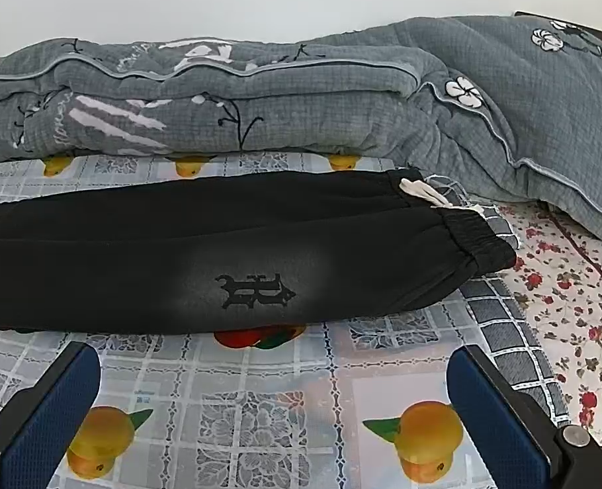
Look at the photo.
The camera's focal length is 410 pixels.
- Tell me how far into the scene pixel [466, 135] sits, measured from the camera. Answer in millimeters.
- around 596 millimeters
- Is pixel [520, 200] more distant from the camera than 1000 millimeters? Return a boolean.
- false
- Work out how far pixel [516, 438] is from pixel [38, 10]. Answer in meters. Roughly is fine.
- around 1.12 meters
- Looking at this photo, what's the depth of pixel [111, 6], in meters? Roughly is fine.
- around 0.75 meters
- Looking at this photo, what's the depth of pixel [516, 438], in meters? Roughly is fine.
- around 0.07 meters
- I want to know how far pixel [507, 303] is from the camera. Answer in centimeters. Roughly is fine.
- around 39 centimeters
